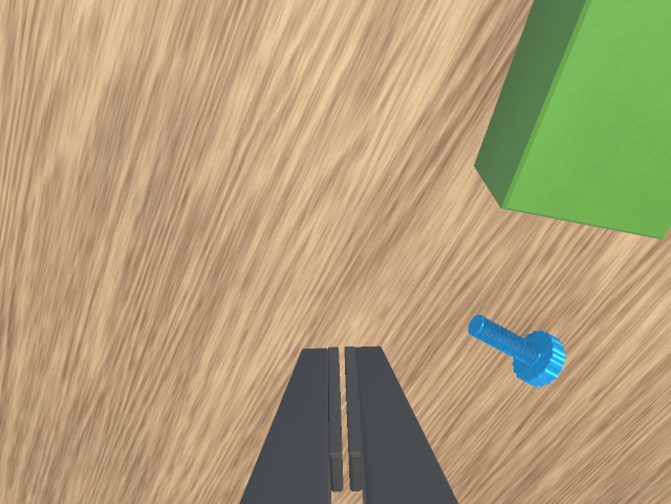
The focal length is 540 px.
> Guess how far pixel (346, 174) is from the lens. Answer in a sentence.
It's roughly 164 millimeters from the lens.
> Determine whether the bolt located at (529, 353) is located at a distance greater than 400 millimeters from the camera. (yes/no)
no
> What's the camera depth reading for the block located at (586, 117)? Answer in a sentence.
I'd say 124 millimeters.
